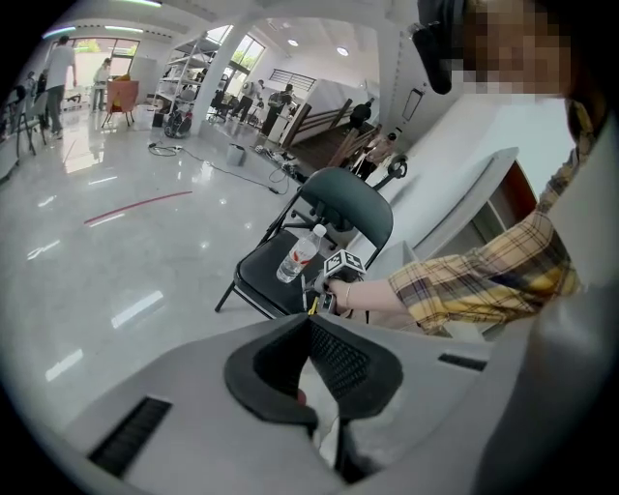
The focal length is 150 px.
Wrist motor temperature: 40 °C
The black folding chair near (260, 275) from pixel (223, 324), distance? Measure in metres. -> roughly 0.408 m
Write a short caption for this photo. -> A person in a plaid shirt reaches past a chair with a bottle on it in a bright, busy workshop.
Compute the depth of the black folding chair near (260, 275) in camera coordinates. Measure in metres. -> roughly 0.431 m
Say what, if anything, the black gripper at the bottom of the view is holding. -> The gripper doesn't appear to be holding any clear object, though something pale is visible between its jaws.
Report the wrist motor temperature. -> The wrist motor temperature is 40 °C.
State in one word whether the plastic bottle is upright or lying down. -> Upright
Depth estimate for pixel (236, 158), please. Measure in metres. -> roughly 1.761 m
